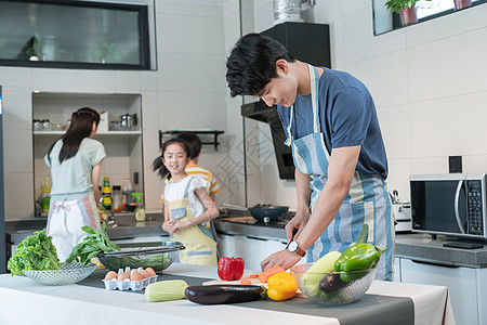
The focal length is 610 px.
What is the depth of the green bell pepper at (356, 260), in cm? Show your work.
Edge pixels: (340, 275), (385, 248)
Physical size: about 11.6 cm
Apparent size = sqrt((385 - 340)^2 + (275 - 248)^2) = 52 px
Distance from the camera = focal length * physical size / apparent size = 610 * 11.6 / 52 = 136.1 cm
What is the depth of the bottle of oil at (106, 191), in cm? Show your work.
Edge pixels: (108, 177), (105, 208)
Physical size: about 23.7 cm
Apparent size = sqrt((108 - 105)^2 + (208 - 177)^2) = 31 px
Distance from the camera = focal length * physical size / apparent size = 610 * 23.7 / 31 = 466.4 cm
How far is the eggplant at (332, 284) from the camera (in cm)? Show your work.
Edge pixels: (319, 286), (344, 273)
Physical size: about 6.3 cm
Apparent size = sqrt((344 - 319)^2 + (286 - 273)^2) = 28 px
Distance from the camera = focal length * physical size / apparent size = 610 * 6.3 / 28 = 137.2 cm
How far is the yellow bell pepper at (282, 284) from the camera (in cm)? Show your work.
Edge pixels: (267, 288), (298, 288)
Physical size: about 7.5 cm
Apparent size = 298 - 267 = 31 px
Distance from the camera = focal length * physical size / apparent size = 610 * 7.5 / 31 = 147.6 cm
